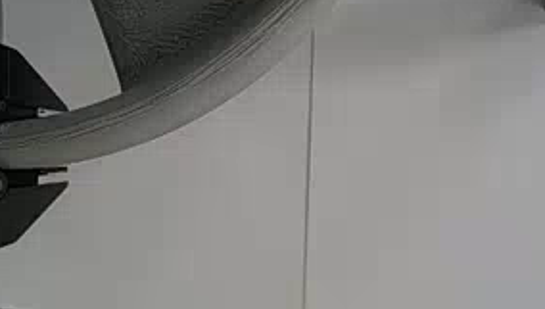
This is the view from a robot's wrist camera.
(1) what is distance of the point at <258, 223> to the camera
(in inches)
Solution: 13.9 inches.
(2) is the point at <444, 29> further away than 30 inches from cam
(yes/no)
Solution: No.
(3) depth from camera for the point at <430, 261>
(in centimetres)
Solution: 34.9 centimetres.
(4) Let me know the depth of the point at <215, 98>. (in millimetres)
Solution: 115 millimetres.
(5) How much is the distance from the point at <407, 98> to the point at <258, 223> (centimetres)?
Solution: 16.0 centimetres.
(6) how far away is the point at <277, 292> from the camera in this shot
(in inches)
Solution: 13.9 inches.
